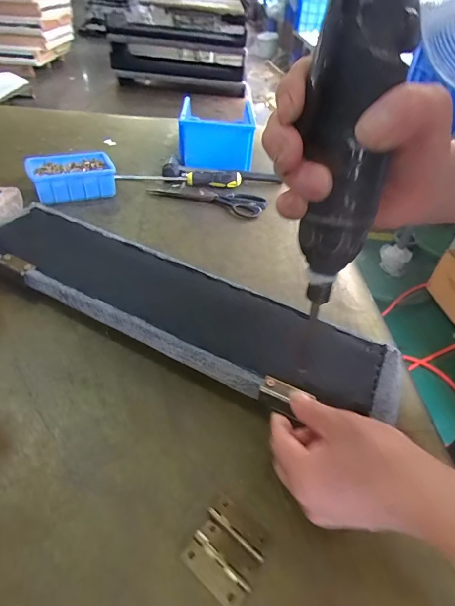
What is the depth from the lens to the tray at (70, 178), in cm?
63.3
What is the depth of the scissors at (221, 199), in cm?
67.4
